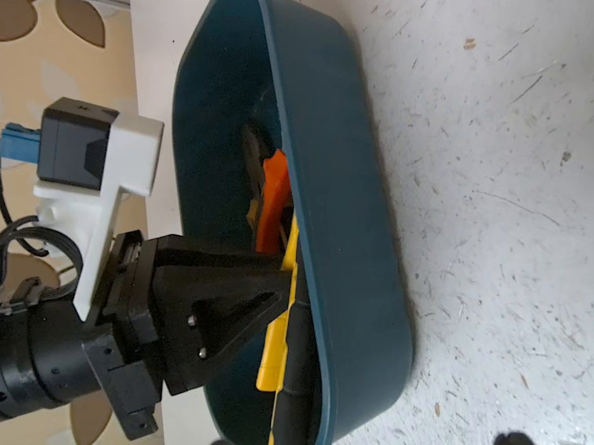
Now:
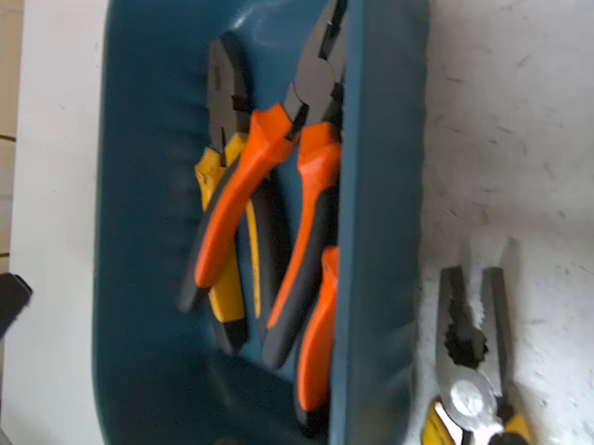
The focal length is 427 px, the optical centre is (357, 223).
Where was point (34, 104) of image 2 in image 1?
[161, 214]
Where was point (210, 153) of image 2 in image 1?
[253, 202]
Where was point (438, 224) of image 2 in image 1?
[393, 196]
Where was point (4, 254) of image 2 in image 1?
hidden
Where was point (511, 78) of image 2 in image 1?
[410, 78]
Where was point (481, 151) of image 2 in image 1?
[405, 135]
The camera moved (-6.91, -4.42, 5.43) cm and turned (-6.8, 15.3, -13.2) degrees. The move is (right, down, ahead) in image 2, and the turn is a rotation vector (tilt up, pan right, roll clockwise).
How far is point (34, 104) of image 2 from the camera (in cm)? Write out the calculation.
Same point in image 1: (161, 214)
Lens distortion: small, but non-square pixels can throw off triangulation
Estimated depth ≈ 46.5 cm
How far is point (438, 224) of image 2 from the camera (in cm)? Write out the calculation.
Same point in image 1: (393, 196)
Lens distortion: small
Without the rotation = (393, 196) rotated by (6.8, -15.3, 13.2) degrees = (290, 140)
Disparity in x = 290 − 438 = -148 px
Pixels from centre = 290 − 357 = -67 px
Depth = (focal length × move right − pixels from centre × move ahead) / disparity = (427 × (-6.91) − (-67) × 5.43) / (-148) = (-2950.57 − (-363.81)) / (-148) = -2586.76 / (-148) = 17.5 cm
